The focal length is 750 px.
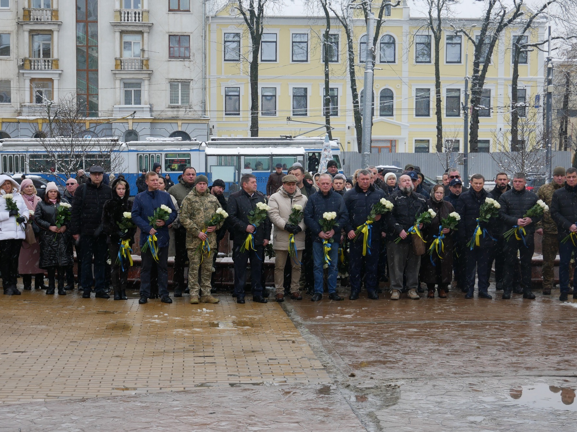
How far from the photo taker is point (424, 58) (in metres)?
51.8

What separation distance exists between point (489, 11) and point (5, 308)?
40.0 m

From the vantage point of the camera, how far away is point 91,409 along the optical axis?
6028 mm

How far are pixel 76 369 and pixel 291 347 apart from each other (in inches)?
92.6

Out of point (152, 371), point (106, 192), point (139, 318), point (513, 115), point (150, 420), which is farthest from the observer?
point (513, 115)

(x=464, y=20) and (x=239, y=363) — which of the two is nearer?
(x=239, y=363)

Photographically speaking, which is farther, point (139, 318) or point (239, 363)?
point (139, 318)

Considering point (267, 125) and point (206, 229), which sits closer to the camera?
point (206, 229)

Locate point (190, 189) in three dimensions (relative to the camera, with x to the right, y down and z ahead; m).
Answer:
(-1.71, -0.47, 12.97)

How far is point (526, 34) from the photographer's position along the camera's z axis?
168ft

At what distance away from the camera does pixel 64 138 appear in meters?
34.0

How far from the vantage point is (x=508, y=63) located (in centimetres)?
5226

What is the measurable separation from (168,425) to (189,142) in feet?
95.7

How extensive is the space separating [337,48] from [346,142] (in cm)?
644

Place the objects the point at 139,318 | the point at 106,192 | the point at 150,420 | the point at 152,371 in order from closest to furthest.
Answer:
the point at 150,420 < the point at 152,371 < the point at 139,318 < the point at 106,192

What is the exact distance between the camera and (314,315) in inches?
410

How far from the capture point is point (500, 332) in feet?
30.2

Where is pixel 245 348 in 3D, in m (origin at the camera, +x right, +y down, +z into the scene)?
(-0.48, 1.48, 8.31)

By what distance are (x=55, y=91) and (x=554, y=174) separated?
137ft

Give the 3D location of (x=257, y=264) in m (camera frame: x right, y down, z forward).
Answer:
(-0.48, 0.77, 11.66)

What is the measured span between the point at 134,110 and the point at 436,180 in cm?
1974

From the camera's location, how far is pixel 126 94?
49.0 m

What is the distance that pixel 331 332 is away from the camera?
30.1ft
